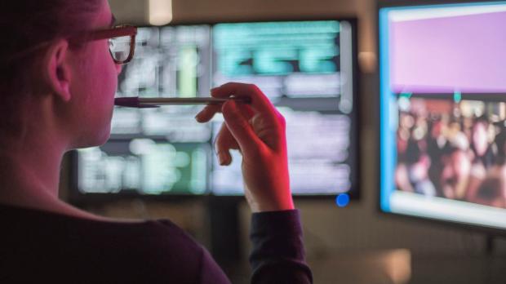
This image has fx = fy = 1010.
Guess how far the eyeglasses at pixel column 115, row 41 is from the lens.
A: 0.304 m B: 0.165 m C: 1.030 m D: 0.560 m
C
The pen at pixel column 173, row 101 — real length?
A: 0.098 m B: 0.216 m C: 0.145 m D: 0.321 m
C
